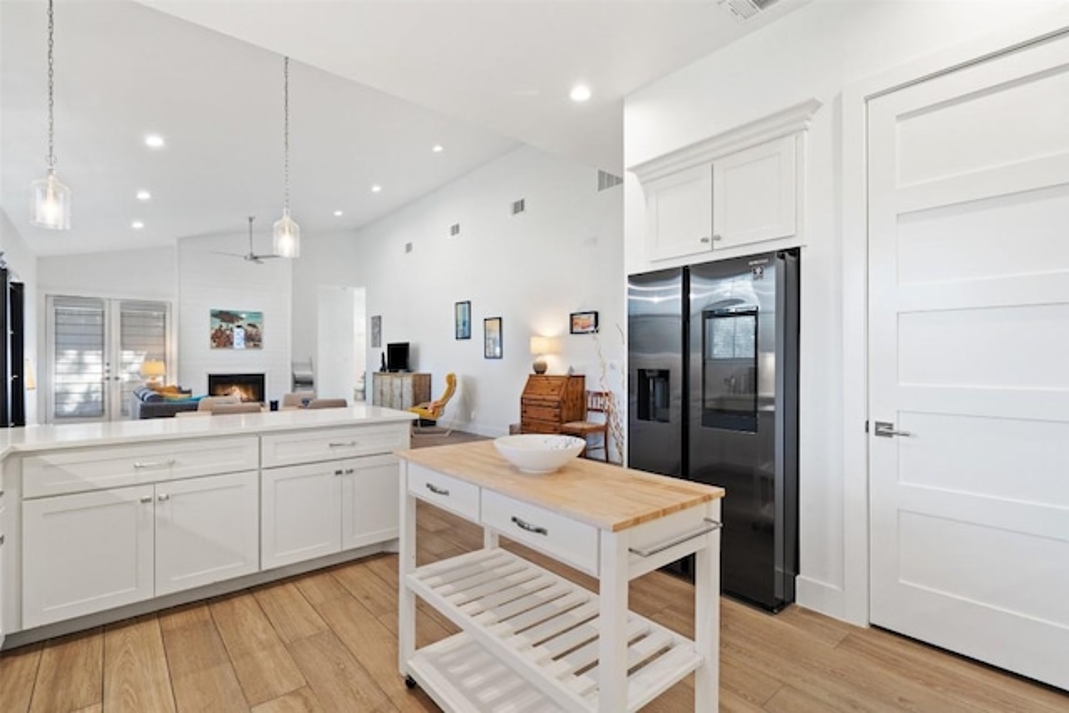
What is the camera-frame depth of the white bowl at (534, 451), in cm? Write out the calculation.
Edge pixels: (494, 448), (584, 448)
Physical size parallel to the image plane ≈ 30.2 cm
Size in pixels = 584 − 494 = 90 px
Focal length ≈ 490 px
Distance = focal length × physical size / size in pixels = 490 × 30.2 / 90 = 164.4 cm
